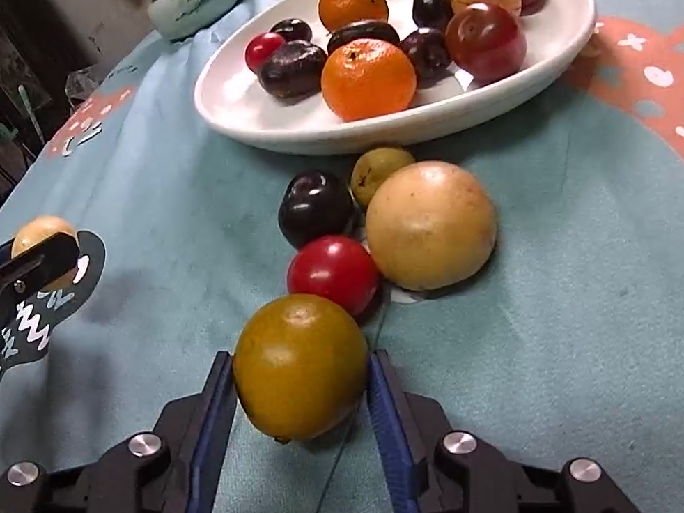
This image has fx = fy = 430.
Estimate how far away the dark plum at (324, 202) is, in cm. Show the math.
Real size ≈ 3.0 cm
Edges: (277, 217), (351, 195)
Size in pixels = sqrt((351 - 277)^2 + (217 - 195)^2) = 77 px
Distance = focal length * real size / size in pixels = 430 * 3.0 / 77 = 16.8 cm
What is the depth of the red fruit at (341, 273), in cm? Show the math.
Real size ≈ 3.0 cm
Edges: (295, 254), (377, 289)
Size in pixels = sqrt((377 - 295)^2 + (289 - 254)^2) = 89 px
Distance = focal length * real size / size in pixels = 430 * 3.0 / 89 = 14.5 cm
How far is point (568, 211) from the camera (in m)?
0.135
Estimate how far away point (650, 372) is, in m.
0.091
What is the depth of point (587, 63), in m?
0.172
